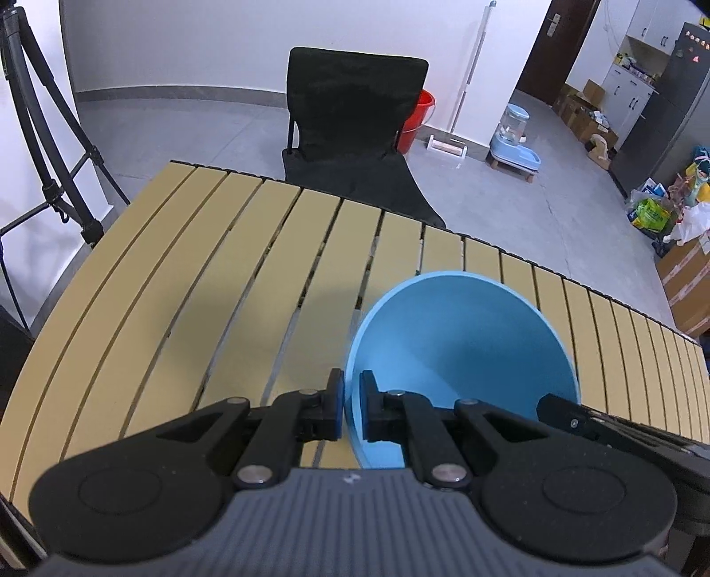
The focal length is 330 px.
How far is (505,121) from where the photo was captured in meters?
1.39

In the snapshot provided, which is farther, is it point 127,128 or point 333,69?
point 127,128

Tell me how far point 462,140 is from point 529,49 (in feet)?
2.00

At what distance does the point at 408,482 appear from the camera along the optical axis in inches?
2.23

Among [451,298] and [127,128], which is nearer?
[451,298]

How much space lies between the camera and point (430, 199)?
1.29m

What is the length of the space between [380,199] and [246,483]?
0.84 metres

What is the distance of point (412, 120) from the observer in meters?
1.24

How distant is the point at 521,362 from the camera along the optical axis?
7.37 inches

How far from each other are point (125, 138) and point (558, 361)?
1.93 m

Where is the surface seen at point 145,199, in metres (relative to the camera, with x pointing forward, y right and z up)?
(0.389, -0.299, 0.139)

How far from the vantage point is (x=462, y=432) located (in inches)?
3.33

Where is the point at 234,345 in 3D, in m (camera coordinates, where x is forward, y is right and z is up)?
(0.301, -0.116, -0.047)

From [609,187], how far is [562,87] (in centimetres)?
171.0

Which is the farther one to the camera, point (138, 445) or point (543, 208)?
point (543, 208)

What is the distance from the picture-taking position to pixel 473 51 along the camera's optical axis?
110.2cm

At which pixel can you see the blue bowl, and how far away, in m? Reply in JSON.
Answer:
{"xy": [461, 346], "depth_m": 0.205}

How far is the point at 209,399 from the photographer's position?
0.27 meters
